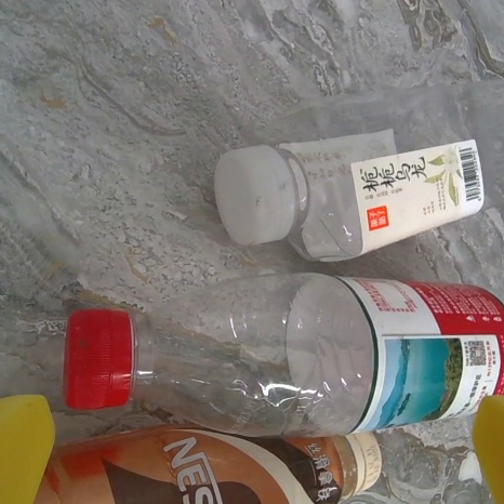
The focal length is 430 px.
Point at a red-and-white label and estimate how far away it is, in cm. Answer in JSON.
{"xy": [449, 341], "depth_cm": 17.1}
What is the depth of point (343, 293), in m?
0.163
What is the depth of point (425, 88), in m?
0.272
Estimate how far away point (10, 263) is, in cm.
15.8
